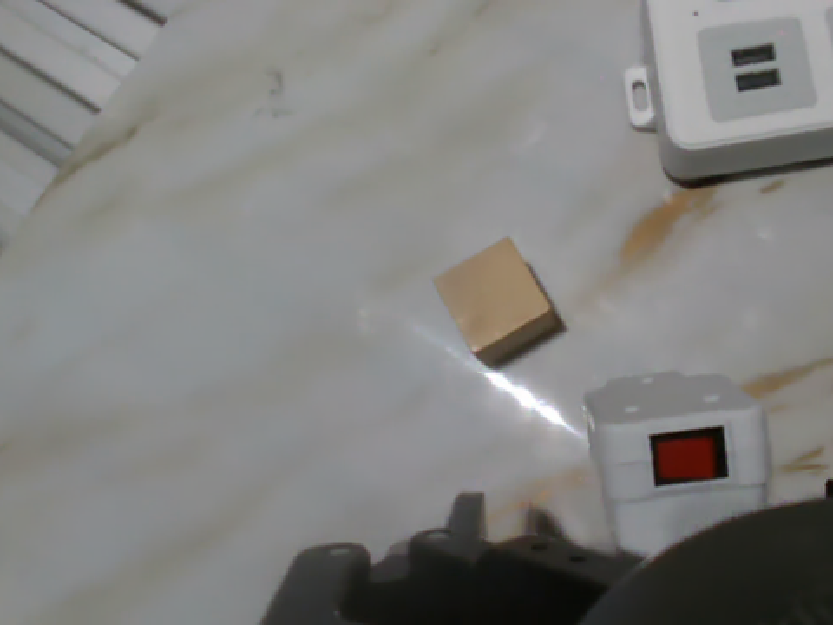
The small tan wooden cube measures 0.029 metres across.
